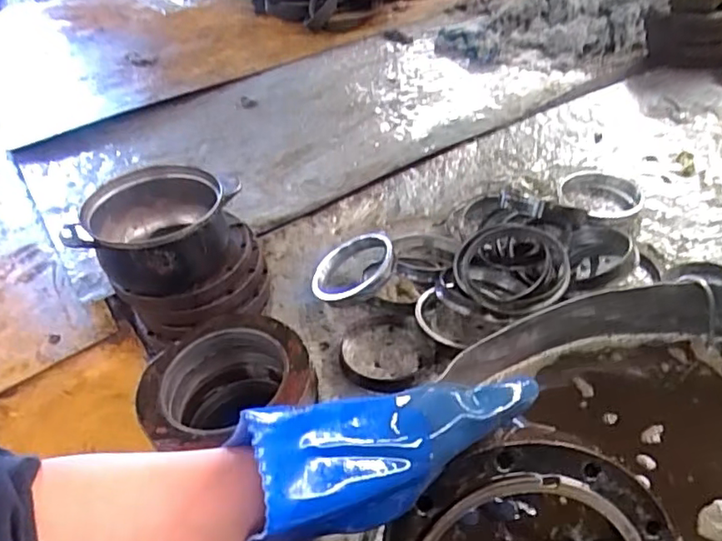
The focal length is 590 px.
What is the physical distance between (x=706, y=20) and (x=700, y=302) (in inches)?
52.79

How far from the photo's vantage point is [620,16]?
69.75 inches

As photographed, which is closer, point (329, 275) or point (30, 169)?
point (329, 275)

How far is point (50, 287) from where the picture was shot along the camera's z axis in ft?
4.341

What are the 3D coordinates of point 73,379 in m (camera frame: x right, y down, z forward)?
(-0.536, 0.204, 1.099)

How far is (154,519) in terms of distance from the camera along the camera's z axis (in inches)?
12.96

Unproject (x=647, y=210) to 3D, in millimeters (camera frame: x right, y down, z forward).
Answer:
(584, -122, 1213)

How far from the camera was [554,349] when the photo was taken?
1.975 ft

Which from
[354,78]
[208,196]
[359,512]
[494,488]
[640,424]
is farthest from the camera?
[354,78]

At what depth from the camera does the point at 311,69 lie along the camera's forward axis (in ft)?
6.556

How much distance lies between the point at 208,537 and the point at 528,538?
0.269 metres

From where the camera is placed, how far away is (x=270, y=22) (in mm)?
2547

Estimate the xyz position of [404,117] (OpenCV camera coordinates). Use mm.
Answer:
(124, -437, 1694)

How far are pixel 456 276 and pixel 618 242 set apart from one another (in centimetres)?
29.5

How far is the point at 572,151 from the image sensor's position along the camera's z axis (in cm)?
141.3

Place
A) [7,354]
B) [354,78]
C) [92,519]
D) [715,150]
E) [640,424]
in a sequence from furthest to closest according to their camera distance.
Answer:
[354,78] > [715,150] > [7,354] > [640,424] > [92,519]

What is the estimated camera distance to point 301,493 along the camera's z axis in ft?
1.074

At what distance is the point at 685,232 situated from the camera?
1.164m

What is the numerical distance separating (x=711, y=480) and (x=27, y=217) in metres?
1.585

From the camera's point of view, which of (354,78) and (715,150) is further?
(354,78)

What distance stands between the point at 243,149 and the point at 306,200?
0.425m

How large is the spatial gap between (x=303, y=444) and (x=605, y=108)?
1.418m

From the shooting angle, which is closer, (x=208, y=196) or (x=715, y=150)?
(x=208, y=196)
